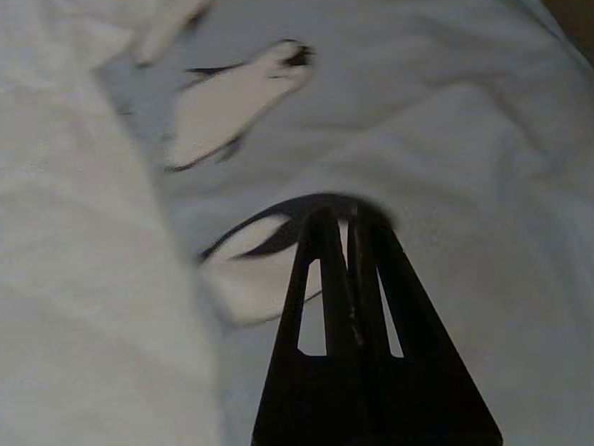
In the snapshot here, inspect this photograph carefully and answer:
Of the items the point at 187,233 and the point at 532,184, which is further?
the point at 187,233

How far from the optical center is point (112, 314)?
41.8 cm

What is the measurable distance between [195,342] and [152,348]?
39 mm

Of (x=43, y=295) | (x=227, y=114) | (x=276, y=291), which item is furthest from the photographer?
(x=43, y=295)

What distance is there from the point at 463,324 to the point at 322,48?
0.189 meters

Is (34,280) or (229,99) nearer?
(229,99)

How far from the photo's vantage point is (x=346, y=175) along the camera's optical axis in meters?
0.254

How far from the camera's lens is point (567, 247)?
211 millimetres

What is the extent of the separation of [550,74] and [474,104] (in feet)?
0.186

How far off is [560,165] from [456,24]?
11.5 centimetres

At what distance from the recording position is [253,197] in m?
0.283

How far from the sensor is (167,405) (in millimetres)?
375

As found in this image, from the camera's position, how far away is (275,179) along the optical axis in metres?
0.278

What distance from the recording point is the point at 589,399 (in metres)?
0.197

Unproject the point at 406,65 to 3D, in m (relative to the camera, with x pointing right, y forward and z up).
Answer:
(0.065, 0.272, 0.092)

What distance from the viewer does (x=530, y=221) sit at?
21.9 cm

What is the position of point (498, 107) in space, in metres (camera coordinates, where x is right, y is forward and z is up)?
(0.110, 0.248, 0.063)

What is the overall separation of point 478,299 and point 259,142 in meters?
0.159

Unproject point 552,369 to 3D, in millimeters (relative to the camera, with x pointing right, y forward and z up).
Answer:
(116, 202, -66)

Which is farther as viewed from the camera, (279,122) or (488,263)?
(279,122)

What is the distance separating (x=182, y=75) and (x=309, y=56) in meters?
0.109

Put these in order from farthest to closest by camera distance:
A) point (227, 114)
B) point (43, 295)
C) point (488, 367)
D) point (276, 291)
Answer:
1. point (43, 295)
2. point (227, 114)
3. point (276, 291)
4. point (488, 367)

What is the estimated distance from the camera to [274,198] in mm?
274
